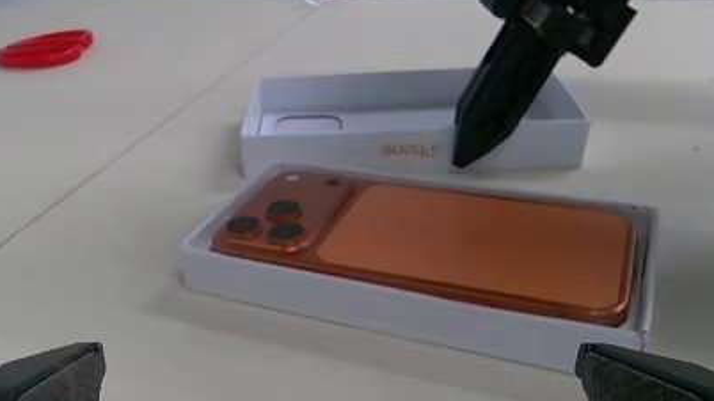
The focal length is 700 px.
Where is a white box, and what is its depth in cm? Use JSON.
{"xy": [544, 341], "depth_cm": 23.4}
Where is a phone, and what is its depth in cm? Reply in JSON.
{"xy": [574, 275], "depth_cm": 24.8}
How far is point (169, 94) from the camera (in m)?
0.508
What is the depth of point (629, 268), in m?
0.248
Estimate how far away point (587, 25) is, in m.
0.293
